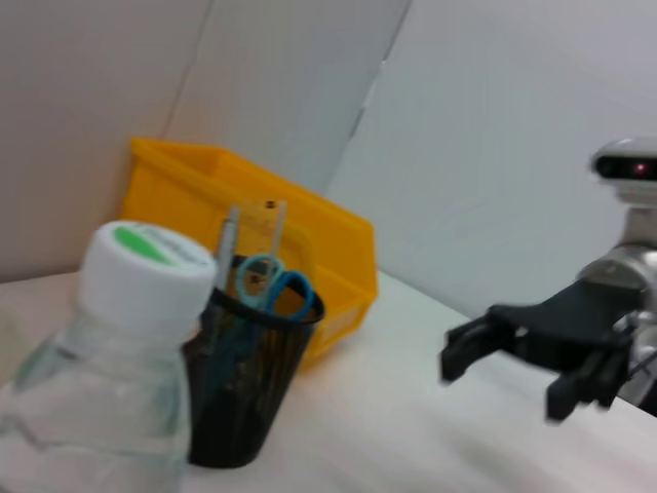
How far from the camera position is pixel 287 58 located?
673mm

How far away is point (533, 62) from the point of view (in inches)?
32.51

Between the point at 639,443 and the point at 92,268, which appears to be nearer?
the point at 92,268

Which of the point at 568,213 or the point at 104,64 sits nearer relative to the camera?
the point at 104,64

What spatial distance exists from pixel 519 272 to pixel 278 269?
55.6cm

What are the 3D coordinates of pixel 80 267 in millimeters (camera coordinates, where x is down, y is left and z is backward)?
(16, 209, -546)

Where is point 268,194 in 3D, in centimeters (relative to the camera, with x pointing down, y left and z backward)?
(-5.5, 5.3, -62.5)

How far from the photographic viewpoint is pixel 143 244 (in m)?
0.158

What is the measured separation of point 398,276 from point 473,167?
0.192 metres

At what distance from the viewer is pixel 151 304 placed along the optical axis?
15.2 cm

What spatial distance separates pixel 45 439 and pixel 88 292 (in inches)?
1.57

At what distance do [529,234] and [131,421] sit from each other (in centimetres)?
77.3

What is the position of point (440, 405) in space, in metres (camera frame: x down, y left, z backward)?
(0.143, -0.109, -0.575)

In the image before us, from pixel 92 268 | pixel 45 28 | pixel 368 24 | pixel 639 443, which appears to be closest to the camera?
pixel 92 268

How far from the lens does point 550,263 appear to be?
854 mm

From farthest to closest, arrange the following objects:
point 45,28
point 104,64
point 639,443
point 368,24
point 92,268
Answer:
point 368,24 > point 639,443 > point 104,64 > point 45,28 > point 92,268

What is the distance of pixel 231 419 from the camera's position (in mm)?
368

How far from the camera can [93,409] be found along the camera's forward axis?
0.160 metres

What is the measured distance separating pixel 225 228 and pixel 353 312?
0.674ft

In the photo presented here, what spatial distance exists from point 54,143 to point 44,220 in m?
0.065

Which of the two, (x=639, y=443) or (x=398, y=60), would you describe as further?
(x=398, y=60)

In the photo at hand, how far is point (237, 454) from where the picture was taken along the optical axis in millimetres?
379

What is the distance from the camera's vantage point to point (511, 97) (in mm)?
842
